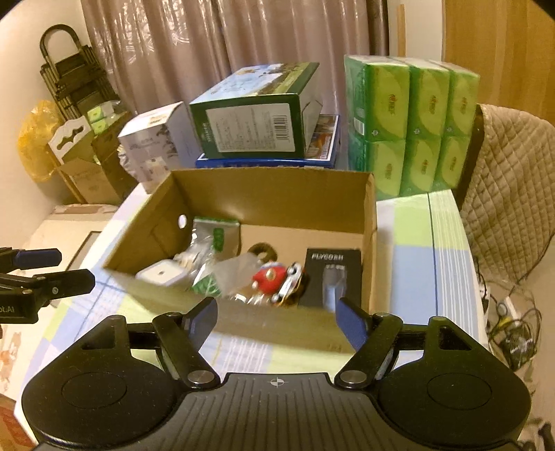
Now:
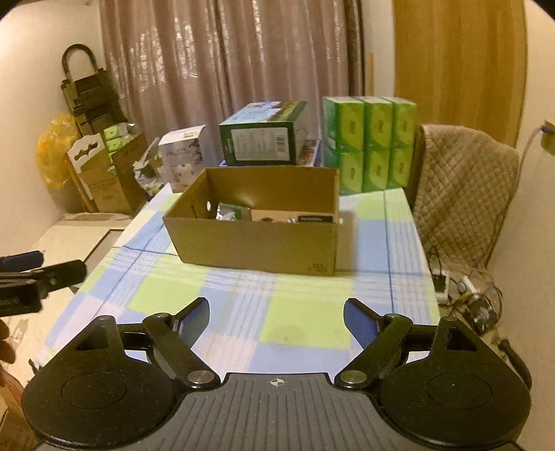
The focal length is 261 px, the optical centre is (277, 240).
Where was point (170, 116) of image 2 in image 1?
[161, 88]
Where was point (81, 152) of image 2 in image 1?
[64, 139]
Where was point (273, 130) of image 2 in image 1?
[269, 108]
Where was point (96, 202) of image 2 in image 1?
[82, 193]
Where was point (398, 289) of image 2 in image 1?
hidden
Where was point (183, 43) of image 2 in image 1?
[170, 7]
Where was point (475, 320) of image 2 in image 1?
[512, 351]
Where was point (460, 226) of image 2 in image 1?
[508, 234]
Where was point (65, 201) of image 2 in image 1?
[57, 191]
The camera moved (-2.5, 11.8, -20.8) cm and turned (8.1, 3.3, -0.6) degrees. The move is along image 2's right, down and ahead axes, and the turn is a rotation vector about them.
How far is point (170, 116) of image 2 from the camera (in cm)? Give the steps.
Match in image 1: (161, 88)
Lens distortion: too large to triangulate
Estimated depth ≈ 163.5 cm
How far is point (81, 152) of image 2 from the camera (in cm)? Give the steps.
Match in image 1: (64, 139)
Lens distortion: too large to triangulate
Estimated depth ≈ 122.4 cm
